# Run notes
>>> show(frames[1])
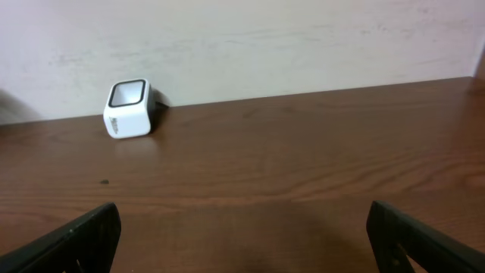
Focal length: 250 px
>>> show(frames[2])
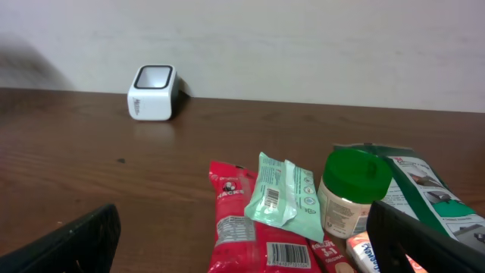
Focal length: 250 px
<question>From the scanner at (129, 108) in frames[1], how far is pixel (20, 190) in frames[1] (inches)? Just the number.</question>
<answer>8.6</answer>
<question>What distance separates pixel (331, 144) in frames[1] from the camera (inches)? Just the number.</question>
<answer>16.2</answer>
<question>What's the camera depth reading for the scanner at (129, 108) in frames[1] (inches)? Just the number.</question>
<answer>19.0</answer>
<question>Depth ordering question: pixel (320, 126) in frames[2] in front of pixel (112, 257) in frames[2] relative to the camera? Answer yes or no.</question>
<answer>No.</answer>
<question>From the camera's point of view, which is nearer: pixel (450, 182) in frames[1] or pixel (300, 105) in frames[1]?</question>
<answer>pixel (450, 182) in frames[1]</answer>
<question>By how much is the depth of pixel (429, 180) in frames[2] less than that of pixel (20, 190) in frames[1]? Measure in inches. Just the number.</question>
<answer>2.8</answer>
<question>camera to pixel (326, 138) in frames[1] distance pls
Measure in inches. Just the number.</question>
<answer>16.8</answer>
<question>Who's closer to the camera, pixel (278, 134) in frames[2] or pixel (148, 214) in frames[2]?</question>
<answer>pixel (148, 214) in frames[2]</answer>
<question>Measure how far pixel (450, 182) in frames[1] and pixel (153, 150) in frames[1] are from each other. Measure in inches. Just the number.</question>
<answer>18.0</answer>
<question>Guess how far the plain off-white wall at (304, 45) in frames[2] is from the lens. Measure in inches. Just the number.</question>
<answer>20.9</answer>
